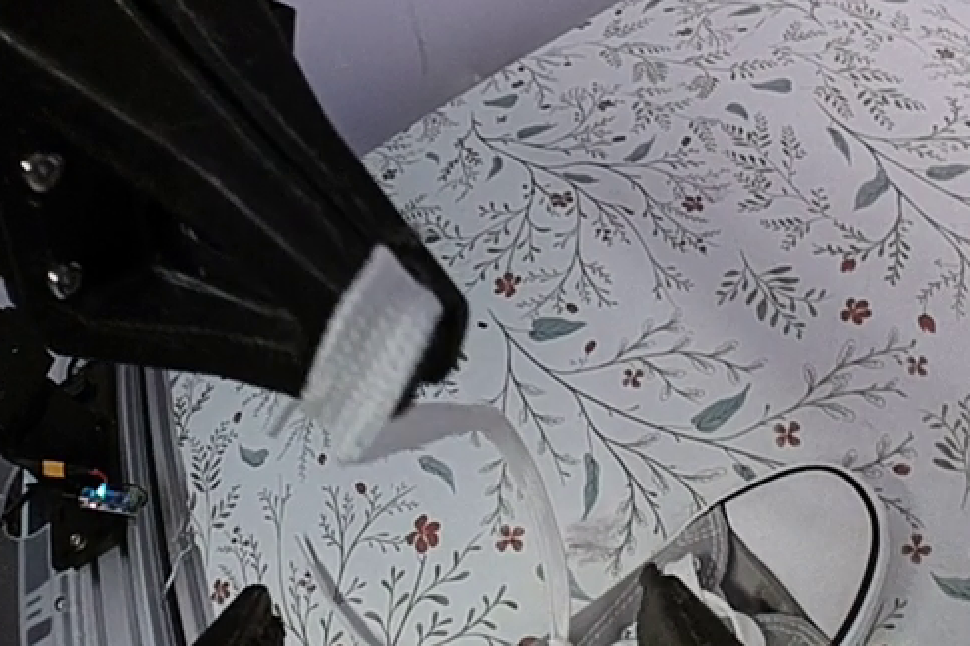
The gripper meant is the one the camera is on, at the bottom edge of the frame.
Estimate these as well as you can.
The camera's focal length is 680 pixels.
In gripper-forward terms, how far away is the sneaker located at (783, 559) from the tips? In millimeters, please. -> around 84 mm
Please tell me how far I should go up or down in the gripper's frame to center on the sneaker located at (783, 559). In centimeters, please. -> down by 9.9 cm
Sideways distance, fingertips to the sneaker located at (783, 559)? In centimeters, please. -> right by 11.9 cm
